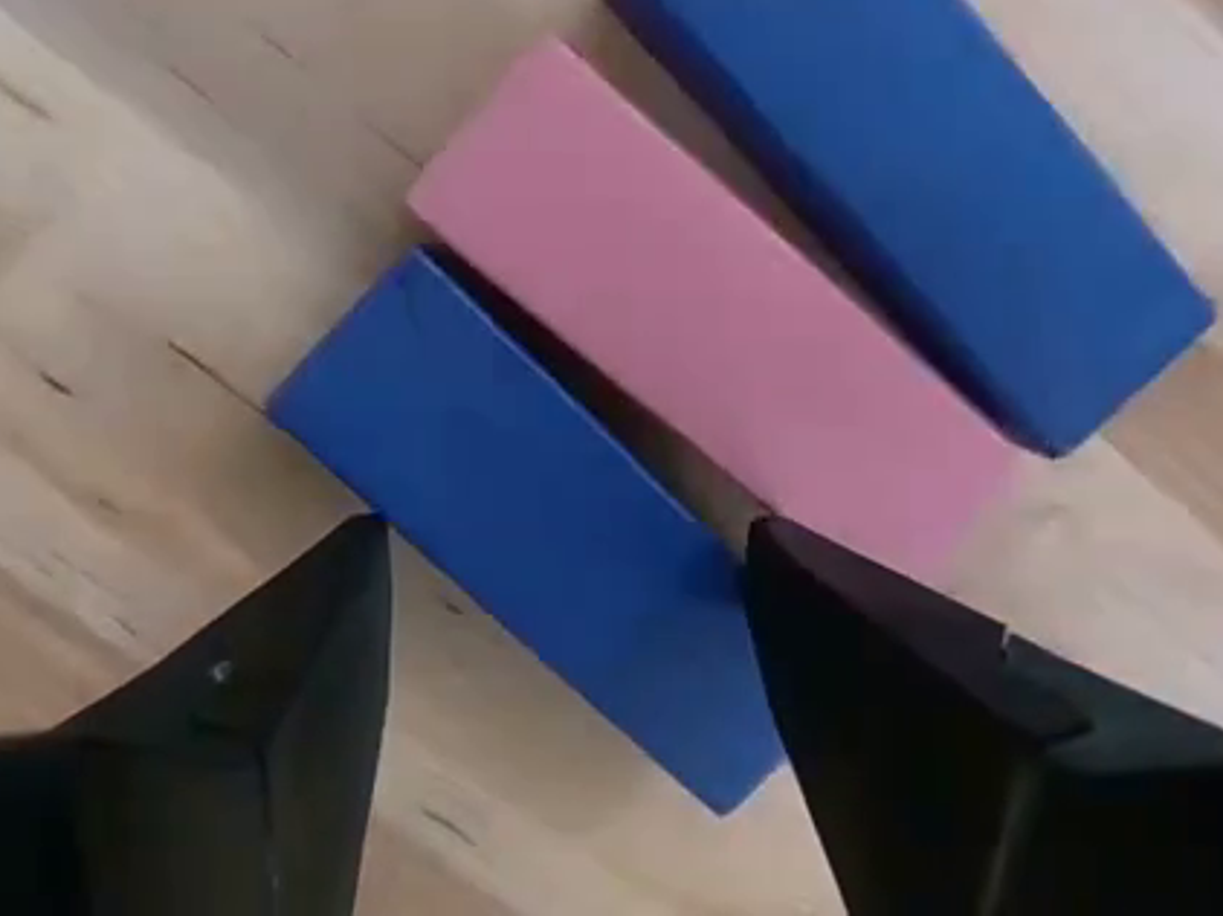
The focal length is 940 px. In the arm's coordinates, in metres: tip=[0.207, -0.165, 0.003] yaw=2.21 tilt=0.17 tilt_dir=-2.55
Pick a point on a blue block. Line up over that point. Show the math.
Blue block: pixel (537, 569)
Where the gripper would land: (602, 555)
Gap right in the picture ~ -0.008 m
Gap up in the picture ~ 0.000 m
Picture right, in the arm's axes = (cos(yaw), sin(yaw)) = (cos(2.21), sin(2.21)) = (-0.597, 0.803)
Picture up, in the arm's axes = (-sin(yaw), cos(yaw)) = (-0.803, -0.597)
Move = gap right * picture right + gap up * picture up = -0.008 * (-0.597, 0.803) + 0.000 * (-0.803, -0.597) = (0.005, -0.006) m
Goal = tip + move = (0.207, -0.165) + (0.005, -0.006) = (0.212, -0.171) m
Length of the move = sqrt(0.005**2 + (-0.006)**2) = 0.008 m
Lined up before moving (within 0.02 m)? 0.008 < 0.02, so yes
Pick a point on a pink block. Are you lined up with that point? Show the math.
Pink block: pixel (711, 337)
Where the gripper would land: (602, 555)
Gap right in the picture ~ 0.012 m
Gap up in the picture ~ 0.026 m
Picture right, in the arm's axes = (cos(yaw), sin(yaw)) = (cos(2.21), sin(2.21)) = (-0.597, 0.803)
Picture up, in the arm's axes = (-sin(yaw), cos(yaw)) = (-0.803, -0.597)
Move = gap right * picture right + gap up * picture up = 0.012 * (-0.597, 0.803) + 0.026 * (-0.803, -0.597) = (-0.028, -0.006) m
Goal = tip + move = (0.207, -0.165) + (-0.028, -0.006) = (0.179, -0.171) m
Length of the move = sqrt((-0.028)**2 + (-0.006)**2) = 0.029 m
Lined up (within 0.02 m)? 0.029 >= 0.02, so no
